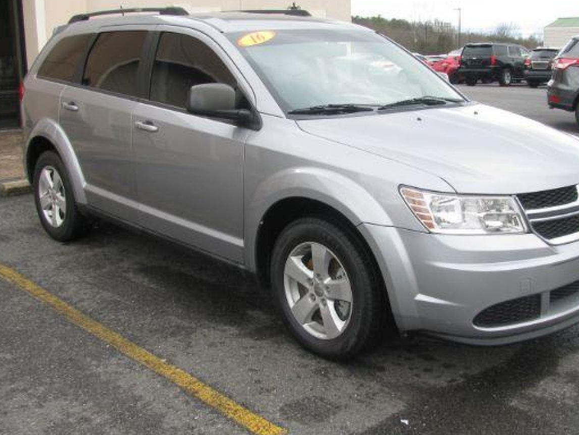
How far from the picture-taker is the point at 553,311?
3.42 m

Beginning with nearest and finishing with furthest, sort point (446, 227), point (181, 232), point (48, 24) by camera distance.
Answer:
point (446, 227) → point (181, 232) → point (48, 24)

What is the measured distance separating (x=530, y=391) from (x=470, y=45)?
1096 inches

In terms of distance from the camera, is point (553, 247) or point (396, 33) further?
point (396, 33)

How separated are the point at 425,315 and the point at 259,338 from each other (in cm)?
119

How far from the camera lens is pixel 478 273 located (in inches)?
126

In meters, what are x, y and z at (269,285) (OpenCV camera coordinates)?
(-0.12, 0.40, 4.21)

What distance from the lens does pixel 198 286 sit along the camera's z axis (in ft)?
16.5

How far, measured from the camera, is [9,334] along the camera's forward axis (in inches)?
167

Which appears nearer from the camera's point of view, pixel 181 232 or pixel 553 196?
pixel 553 196

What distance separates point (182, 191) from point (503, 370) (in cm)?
219

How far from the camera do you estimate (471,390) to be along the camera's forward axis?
11.6ft

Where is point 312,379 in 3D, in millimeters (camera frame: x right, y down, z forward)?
(119, 827, 3642)

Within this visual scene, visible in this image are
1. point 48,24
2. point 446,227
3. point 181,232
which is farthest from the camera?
point 48,24

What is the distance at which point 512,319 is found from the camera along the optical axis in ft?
11.0

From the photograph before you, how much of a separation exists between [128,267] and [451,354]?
2.62 meters

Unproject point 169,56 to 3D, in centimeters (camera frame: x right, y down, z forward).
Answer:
(-80, -108, 477)

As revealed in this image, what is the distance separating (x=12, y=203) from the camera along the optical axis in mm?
7592

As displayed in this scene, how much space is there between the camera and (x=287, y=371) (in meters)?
3.74

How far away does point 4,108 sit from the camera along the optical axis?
13.1 meters

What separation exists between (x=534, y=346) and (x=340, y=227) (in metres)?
1.38

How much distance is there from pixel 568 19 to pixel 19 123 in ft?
220

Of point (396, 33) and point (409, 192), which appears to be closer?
point (409, 192)
